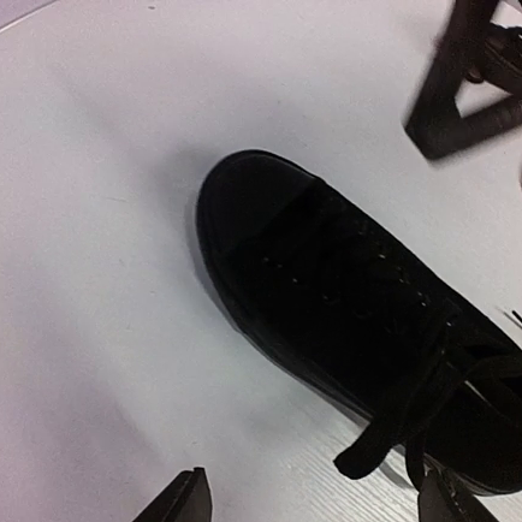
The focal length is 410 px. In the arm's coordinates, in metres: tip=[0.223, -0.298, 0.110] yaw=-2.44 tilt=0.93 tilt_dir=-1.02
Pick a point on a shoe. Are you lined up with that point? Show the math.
Shoe: pixel (324, 289)
Spot straight below the gripper: (279, 481)
Gap right in the image ≈ 0.015 m
Gap up in the image ≈ 0.089 m
Image right, in the arm's axes = (cos(yaw), sin(yaw)) = (cos(-2.44), sin(-2.44)) = (-0.764, -0.645)
Image up, in the arm's axes = (-sin(yaw), cos(yaw)) = (0.645, -0.764)
Move = gap right · image right + gap up · image up = 0.015 · (-0.764, -0.645) + 0.089 · (0.645, -0.764) = (0.046, -0.078) m
Target = tip + move = (0.223, -0.298) + (0.046, -0.078) = (0.269, -0.376) m
Length of the move = √(0.046² + (-0.078)²) = 0.091 m
Lined up (within 0.02 m)? 0.091 ≥ 0.02, so no
